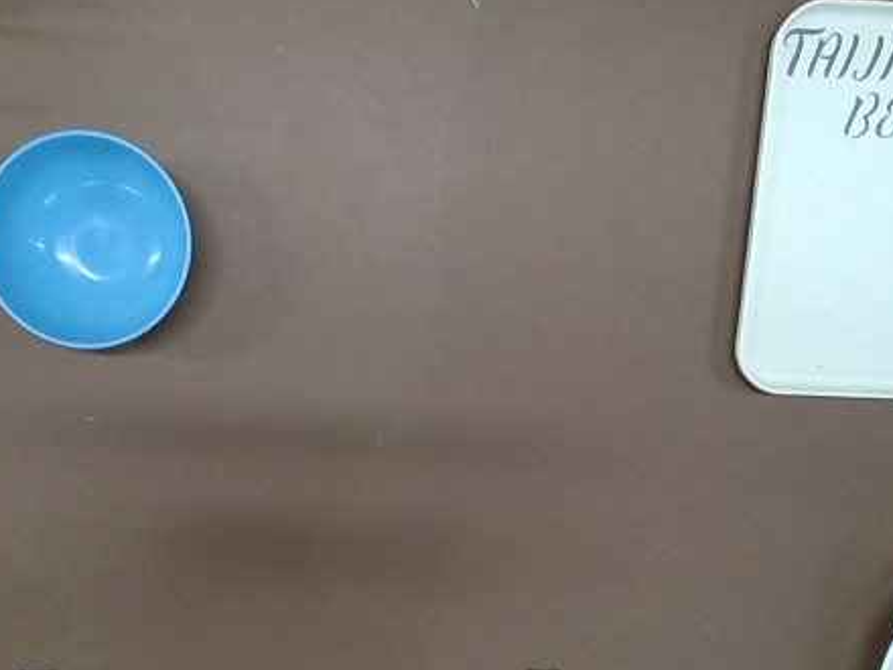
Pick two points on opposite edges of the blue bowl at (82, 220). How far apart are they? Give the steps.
Physical size ~ 13.6 cm
Edge pixels: (83, 130), (83, 348)
Size in the image = 348 - 130 = 218 px
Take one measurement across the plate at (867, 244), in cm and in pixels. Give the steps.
Physical size ~ 27.0 cm
Edge pixels: (861, 1), (861, 396)
Size in the image = 396 - 1 = 395 px
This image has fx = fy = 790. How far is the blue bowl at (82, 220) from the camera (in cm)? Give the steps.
Depth = focal length * physical size / size in the image = 790 * 13.6 / 218 = 49.3 cm
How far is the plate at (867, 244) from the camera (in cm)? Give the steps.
Depth = focal length * physical size / size in the image = 790 * 27.0 / 395 = 54.0 cm
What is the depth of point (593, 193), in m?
0.540
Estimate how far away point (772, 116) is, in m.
0.532
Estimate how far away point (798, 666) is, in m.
0.597
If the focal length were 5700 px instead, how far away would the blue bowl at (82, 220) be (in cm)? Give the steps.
Depth = focal length * physical size / size in the image = 5700 * 13.6 / 218 = 355.6 cm
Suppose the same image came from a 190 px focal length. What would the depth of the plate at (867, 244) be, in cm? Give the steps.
Depth = focal length * physical size / size in the image = 190 * 27.0 / 395 = 13.0 cm
